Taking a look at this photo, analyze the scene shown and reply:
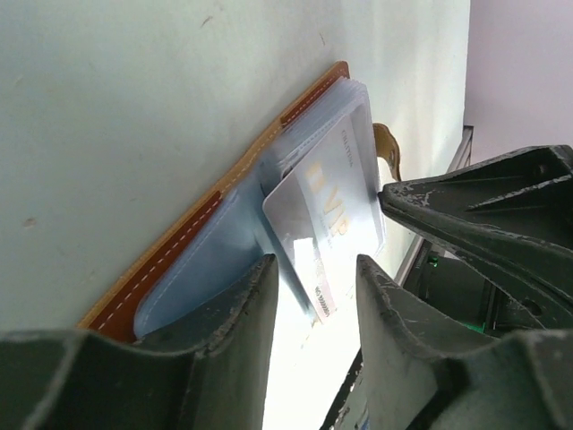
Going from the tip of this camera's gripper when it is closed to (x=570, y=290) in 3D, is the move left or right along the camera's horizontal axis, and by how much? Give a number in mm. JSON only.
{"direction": "right", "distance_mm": 94}

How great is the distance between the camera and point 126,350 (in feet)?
0.139

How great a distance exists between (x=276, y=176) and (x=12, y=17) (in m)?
0.079

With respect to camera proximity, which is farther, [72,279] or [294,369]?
[294,369]

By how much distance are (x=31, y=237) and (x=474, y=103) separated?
621 millimetres

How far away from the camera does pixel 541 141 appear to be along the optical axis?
54.7 cm

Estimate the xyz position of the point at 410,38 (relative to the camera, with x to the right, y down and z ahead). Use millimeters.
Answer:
(89, -126, 268)

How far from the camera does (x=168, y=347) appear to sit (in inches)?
2.68

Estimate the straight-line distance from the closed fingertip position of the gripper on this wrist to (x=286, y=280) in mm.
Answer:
21

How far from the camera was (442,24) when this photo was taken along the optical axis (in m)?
0.338

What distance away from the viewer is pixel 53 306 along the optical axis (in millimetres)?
88

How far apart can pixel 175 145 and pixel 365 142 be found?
8.9cm

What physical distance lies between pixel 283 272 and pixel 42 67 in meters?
0.107

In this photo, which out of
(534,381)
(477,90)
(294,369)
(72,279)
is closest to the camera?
(534,381)

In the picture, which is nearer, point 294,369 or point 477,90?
point 294,369

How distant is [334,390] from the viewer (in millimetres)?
245

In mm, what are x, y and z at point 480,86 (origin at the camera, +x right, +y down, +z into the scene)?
(290, -192, 551)

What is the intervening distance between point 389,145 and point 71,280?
0.162m

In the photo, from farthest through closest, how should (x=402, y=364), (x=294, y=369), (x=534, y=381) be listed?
(x=294, y=369) → (x=402, y=364) → (x=534, y=381)

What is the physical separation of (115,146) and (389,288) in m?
0.078

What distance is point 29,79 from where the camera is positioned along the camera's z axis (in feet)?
0.255

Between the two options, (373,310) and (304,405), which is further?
(304,405)

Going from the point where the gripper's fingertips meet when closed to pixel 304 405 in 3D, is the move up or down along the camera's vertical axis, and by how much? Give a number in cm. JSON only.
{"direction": "down", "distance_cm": 8.6}

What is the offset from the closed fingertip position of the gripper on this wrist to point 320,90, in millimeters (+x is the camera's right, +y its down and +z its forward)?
(3, -72, 17)

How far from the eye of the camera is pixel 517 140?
1.849ft

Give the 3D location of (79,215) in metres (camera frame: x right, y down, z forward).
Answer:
(-0.046, 0.000, 0.090)

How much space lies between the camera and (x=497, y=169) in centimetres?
17.5
